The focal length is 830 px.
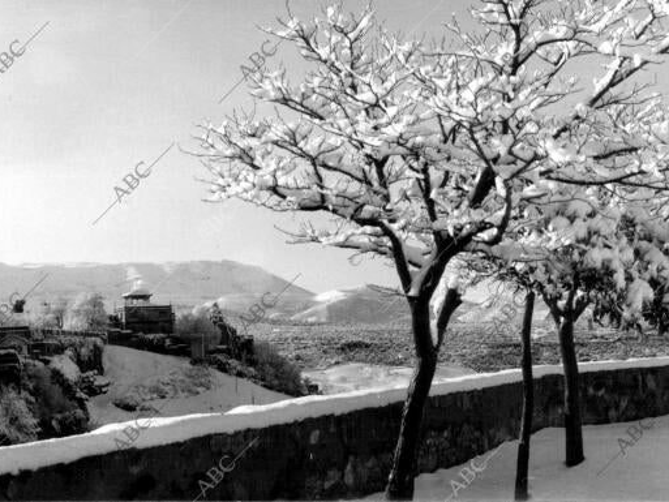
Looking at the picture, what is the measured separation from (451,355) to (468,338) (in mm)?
8511

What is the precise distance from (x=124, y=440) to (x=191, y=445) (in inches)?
31.6

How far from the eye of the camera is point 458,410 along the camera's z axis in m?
12.8

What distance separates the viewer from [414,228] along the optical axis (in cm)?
905

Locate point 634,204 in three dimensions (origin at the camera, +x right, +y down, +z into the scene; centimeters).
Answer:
(386, -60, 1060)

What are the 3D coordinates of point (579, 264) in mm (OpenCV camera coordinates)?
(3074, 163, 10347)

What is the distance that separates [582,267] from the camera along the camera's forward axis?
10.3 meters

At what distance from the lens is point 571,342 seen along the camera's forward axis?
13603mm

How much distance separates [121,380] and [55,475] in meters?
30.8

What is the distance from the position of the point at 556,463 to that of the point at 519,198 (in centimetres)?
728

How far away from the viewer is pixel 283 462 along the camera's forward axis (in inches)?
364

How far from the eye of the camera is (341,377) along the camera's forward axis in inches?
1655

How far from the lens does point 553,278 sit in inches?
426

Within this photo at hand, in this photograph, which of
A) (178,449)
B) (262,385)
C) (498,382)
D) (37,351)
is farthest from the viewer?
(262,385)

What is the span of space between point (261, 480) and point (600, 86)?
5.52 meters

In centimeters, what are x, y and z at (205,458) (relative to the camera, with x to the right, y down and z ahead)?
(-128, 206, 824)

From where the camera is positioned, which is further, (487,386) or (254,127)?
(487,386)

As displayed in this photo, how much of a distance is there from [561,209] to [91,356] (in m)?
31.0

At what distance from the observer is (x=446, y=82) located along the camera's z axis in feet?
25.5

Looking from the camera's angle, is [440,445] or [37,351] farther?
[37,351]

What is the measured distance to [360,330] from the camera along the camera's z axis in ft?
189

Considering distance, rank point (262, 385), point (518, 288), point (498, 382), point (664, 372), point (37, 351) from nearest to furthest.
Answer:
point (518, 288) < point (498, 382) < point (664, 372) < point (37, 351) < point (262, 385)

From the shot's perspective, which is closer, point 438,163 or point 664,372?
point 438,163
